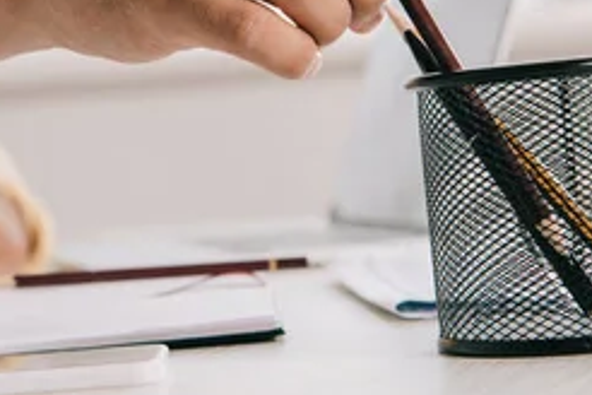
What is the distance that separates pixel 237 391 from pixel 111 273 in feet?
1.39

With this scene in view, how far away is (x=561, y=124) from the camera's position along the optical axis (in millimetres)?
598

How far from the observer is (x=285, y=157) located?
2299mm

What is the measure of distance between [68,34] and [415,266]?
359 mm

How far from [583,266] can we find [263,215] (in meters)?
1.72

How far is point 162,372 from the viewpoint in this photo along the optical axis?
1.95 ft

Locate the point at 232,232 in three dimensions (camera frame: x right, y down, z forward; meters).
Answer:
(-0.06, 0.03, 1.55)

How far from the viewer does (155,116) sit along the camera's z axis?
7.66 ft

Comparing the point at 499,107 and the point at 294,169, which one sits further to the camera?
the point at 294,169

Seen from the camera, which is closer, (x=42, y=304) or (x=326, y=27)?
(x=326, y=27)

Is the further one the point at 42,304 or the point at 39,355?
the point at 42,304

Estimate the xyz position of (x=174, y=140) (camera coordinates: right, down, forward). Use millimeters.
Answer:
(-172, -80, 2331)

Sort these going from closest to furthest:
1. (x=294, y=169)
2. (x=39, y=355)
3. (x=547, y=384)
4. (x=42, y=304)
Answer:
1. (x=547, y=384)
2. (x=39, y=355)
3. (x=42, y=304)
4. (x=294, y=169)

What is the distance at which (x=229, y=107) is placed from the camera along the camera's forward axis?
231cm

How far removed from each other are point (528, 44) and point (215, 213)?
1.61 feet

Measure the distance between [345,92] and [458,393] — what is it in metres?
1.77

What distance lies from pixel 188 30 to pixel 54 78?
5.81 ft

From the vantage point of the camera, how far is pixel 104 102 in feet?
7.71

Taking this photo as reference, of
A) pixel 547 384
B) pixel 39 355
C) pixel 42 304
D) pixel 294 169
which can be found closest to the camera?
pixel 547 384

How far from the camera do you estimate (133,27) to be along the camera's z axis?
61 cm

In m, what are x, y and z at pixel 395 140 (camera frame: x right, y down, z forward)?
(0.08, -0.04, 1.31)

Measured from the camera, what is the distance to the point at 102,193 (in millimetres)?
2353

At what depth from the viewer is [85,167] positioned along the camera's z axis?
2.36 metres
